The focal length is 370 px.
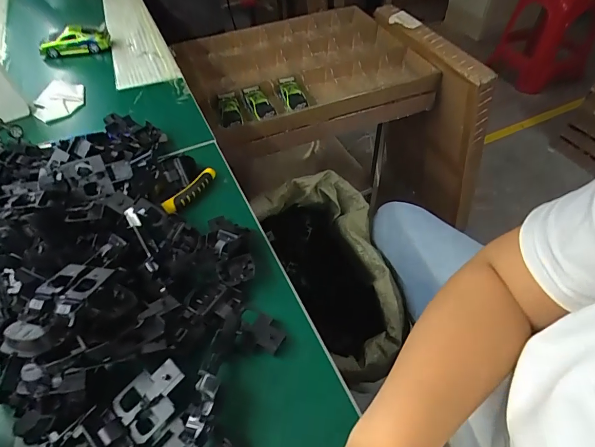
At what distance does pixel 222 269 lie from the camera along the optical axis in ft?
1.236

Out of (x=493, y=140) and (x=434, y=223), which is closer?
(x=434, y=223)

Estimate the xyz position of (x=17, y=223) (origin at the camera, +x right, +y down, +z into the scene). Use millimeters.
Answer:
(-242, 0, 319)

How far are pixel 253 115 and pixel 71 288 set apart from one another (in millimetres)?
627

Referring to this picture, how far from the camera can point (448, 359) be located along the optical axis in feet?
0.937

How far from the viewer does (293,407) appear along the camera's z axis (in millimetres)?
313

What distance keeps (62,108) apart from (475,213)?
4.270ft

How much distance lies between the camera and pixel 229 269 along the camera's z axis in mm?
385

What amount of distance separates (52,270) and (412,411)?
12.22 inches

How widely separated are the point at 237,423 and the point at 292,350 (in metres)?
0.076

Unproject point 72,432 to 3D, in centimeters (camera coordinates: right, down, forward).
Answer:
(-16.8, 15.6, 27.6)

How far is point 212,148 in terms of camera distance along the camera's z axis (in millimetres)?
527

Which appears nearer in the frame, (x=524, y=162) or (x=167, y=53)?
(x=167, y=53)

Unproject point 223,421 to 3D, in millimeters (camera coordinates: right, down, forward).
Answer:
(-61, 163, 305)

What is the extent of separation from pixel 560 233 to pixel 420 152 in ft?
3.469

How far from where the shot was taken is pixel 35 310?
0.271 m

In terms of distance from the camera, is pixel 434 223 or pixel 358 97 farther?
pixel 358 97

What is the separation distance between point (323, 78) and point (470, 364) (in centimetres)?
79.3

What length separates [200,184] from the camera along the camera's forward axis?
46.0 centimetres

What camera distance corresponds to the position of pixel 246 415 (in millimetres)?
310

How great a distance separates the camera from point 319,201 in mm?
781

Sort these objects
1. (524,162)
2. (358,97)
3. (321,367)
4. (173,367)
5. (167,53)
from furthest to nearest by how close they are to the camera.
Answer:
1. (524,162)
2. (358,97)
3. (167,53)
4. (321,367)
5. (173,367)

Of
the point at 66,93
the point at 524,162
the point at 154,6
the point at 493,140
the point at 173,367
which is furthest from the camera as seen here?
the point at 493,140
